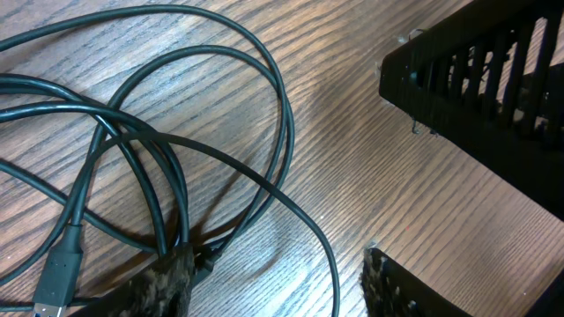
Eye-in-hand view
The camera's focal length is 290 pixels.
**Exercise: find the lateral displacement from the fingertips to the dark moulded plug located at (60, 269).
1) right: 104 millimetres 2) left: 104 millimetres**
2

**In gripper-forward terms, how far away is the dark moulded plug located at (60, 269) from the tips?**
25 millimetres

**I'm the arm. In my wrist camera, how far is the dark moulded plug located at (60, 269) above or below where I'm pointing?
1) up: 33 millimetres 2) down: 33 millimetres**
2

